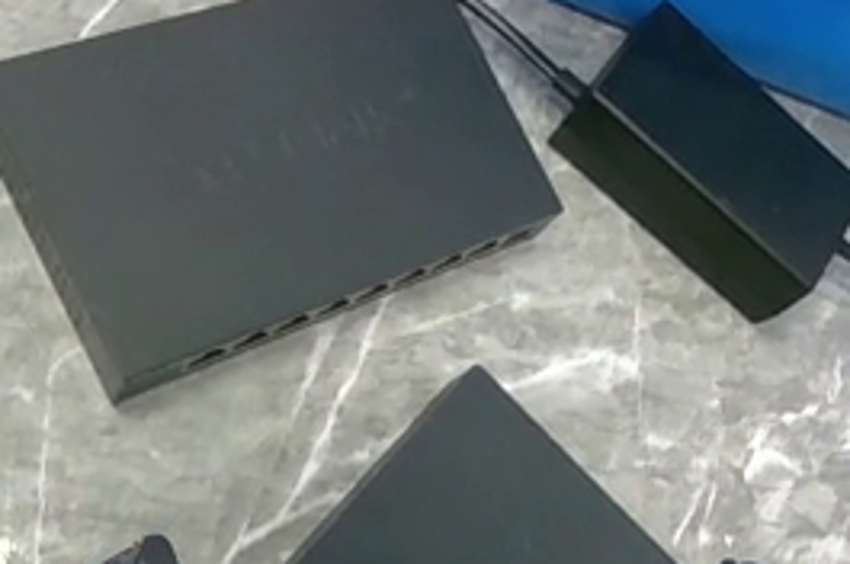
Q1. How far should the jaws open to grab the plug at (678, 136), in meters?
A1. 0.066 meters

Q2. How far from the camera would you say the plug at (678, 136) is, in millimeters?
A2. 433 millimeters

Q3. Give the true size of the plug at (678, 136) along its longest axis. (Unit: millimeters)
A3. 105 millimeters

